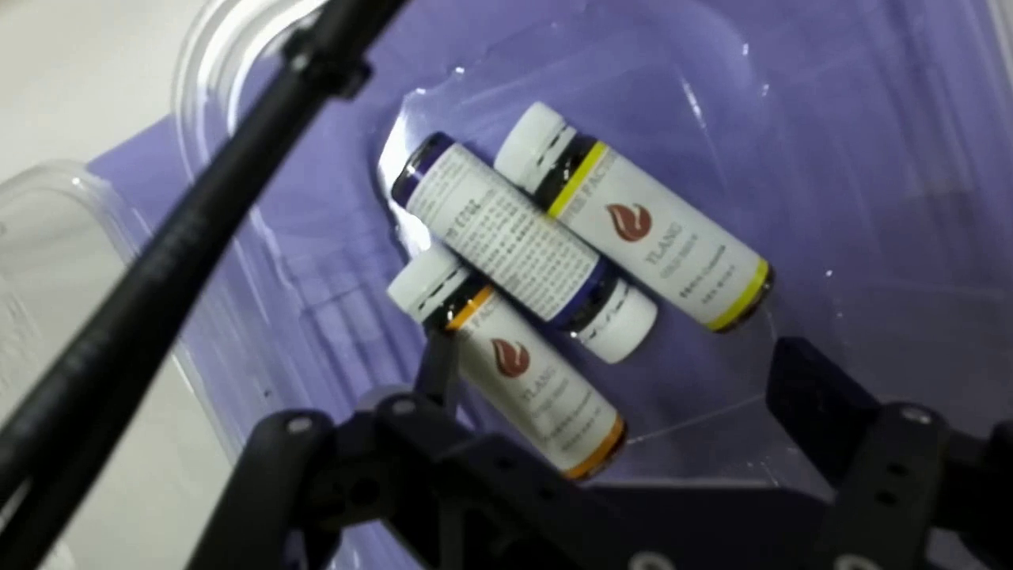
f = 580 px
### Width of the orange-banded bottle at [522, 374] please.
Approx. 2.3 centimeters

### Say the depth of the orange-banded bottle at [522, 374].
Approx. 15.6 centimeters

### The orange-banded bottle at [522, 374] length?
Approx. 7.7 centimeters

